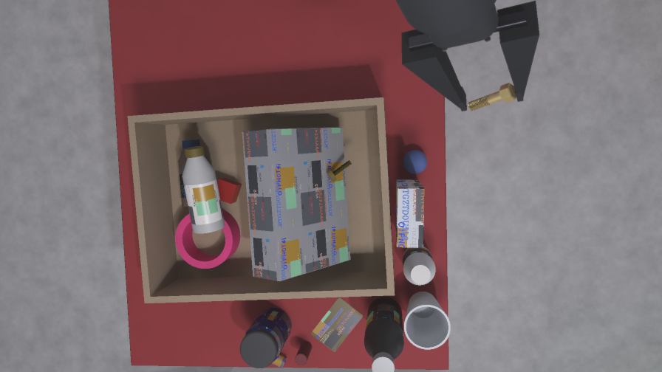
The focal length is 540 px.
<question>The block near (x=228, y=190) and the box near (x=295, y=201): distance? Measure in millimetres. Roughly is fine. Say it as you would aloud.</question>
<answer>one hundred sixty-four millimetres</answer>
<question>please estimate depth for the block near (x=228, y=190)
Measure in millimetres. Roughly is fine. Say it as you would aloud.</question>
<answer>nine hundred twenty-nine millimetres</answer>
<question>How far is the point at (x=69, y=285) from me, looking through this camera? Measure in millimetres. Roughly is fine. Say it as you would aloud.</question>
<answer>one thousand eight hundred sixty-five millimetres</answer>
<question>What's the distance from my viewpoint to the box near (x=295, y=201)? Measure in millimetres. Roughly is fine. Say it as you would aloud.</question>
<answer>eight hundred twenty-one millimetres</answer>
<question>Guess how far the bottle near (x=202, y=192) is from the lens. Measure in millimetres. Roughly is fine. Say it as you would aloud.</question>
<answer>eight hundred fifty-seven millimetres</answer>
<question>Tell me the distance between the bottle near (x=202, y=192) and the point at (x=69, y=285). Measure in millimetres. Roughly is fine. Say it as you would aloud.</question>
<answer>one thousand two hundred sixty-eight millimetres</answer>
<question>From where this photo was taken, how far away is the point at (x=163, y=287)? Measure in millimetres. Roughly is fine. Say it as you would aloud.</question>
<answer>nine hundred twenty-four millimetres</answer>
